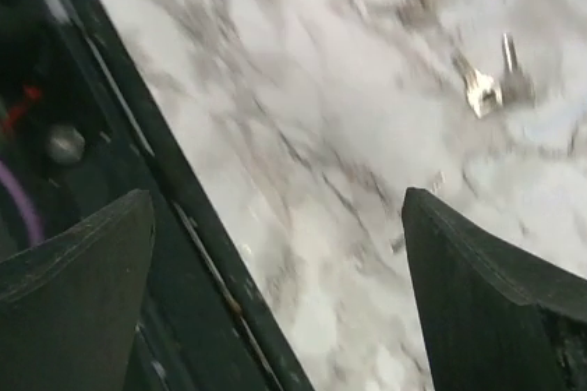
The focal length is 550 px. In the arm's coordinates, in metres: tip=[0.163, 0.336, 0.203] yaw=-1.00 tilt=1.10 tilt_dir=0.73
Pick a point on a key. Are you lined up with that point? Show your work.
Key: pixel (483, 88)
Spot straight below the gripper: (387, 225)
Offset right in the image ≈ 0.062 m
Offset up in the image ≈ 0.080 m
Image right, in the arm's axes = (cos(yaw), sin(yaw)) = (cos(-1.00), sin(-1.00)) = (0.540, -0.841)
Image up, in the arm's axes = (-sin(yaw), cos(yaw)) = (0.841, 0.540)
Move = offset right × image right + offset up × image up = 0.062 × (0.540, -0.841) + 0.080 × (0.841, 0.540) = (0.101, -0.009) m
Goal = tip + move = (0.163, 0.336) + (0.101, -0.009) = (0.264, 0.327) m
Distance to move = √(0.101² + (-0.009)²) = 0.101 m
Lined up (within 0.02 m)? 0.101 ≥ 0.02, so no
